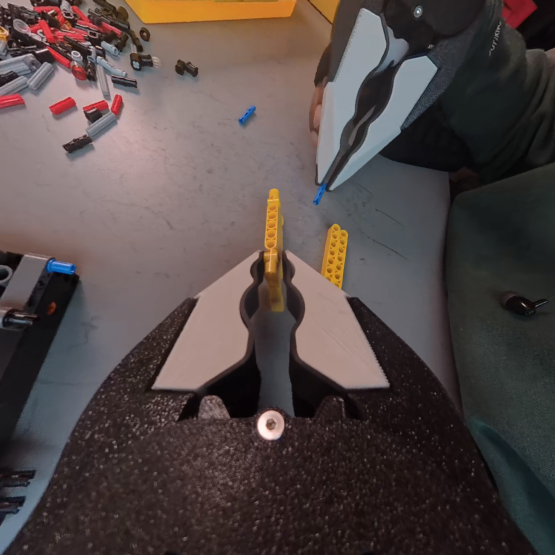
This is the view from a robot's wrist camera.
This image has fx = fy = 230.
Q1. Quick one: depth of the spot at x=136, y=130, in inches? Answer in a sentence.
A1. The spot at x=136, y=130 lies at roughly 6.6 in from the camera.

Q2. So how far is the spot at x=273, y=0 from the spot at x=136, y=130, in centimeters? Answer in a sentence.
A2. The Euclidean distance from the spot at x=273, y=0 to the spot at x=136, y=130 measures 21.0 cm.

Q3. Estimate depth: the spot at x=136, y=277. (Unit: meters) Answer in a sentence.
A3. The spot at x=136, y=277 has a depth from the camera of 0.138 m.

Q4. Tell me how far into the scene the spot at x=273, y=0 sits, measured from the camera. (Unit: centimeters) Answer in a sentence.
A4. The spot at x=273, y=0 sits 23.4 cm from the camera.

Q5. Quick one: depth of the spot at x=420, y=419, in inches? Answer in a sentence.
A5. The camera sees the spot at x=420, y=419 at a depth of 2.2 in.

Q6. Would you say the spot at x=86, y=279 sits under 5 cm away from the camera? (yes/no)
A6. No

